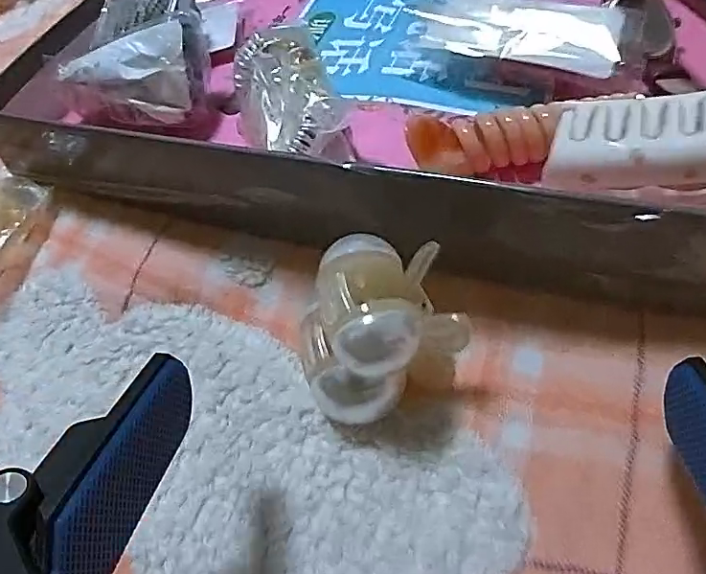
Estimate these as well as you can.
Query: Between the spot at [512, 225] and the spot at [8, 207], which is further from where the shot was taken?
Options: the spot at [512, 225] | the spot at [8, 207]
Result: the spot at [8, 207]
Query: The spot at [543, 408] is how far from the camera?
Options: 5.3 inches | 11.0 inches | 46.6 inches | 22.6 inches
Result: 5.3 inches
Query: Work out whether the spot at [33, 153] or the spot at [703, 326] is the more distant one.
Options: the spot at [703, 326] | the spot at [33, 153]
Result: the spot at [33, 153]
